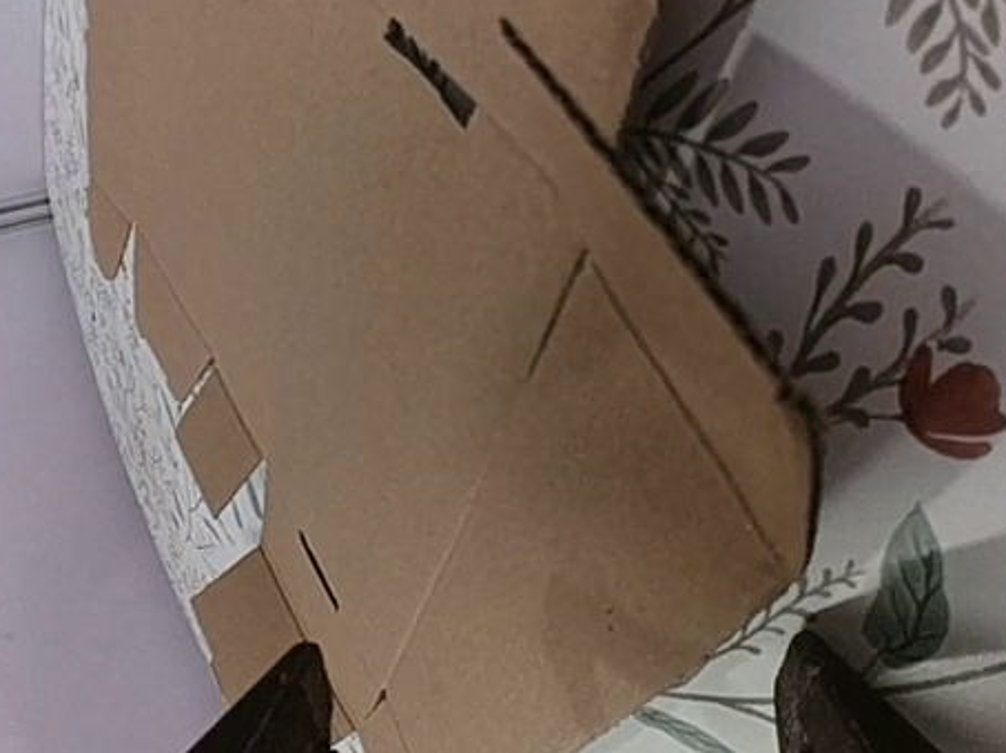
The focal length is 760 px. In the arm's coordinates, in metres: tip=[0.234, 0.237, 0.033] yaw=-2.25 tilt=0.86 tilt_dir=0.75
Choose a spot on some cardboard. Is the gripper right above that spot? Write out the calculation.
Cardboard: at (543, 477)
Where the gripper would land: (676, 594)
Offset right in the image ≈ -0.026 m
Offset up in the image ≈ 0.013 m
Image right, in the arm's axes = (cos(yaw), sin(yaw)) = (cos(-2.25), sin(-2.25)) = (-0.628, -0.778)
Image up, in the arm's axes = (-sin(yaw), cos(yaw)) = (0.778, -0.628)
Move = offset right × image right + offset up × image up = -0.026 × (-0.628, -0.778) + 0.013 × (0.778, -0.628) = (0.026, 0.012) m
Target = tip + move = (0.234, 0.237) + (0.026, 0.012) = (0.260, 0.249) m
Length of the move = √(0.026² + 0.012²) = 0.029 m
Lined up (within 0.02 m)? 0.029 ≥ 0.02, so no
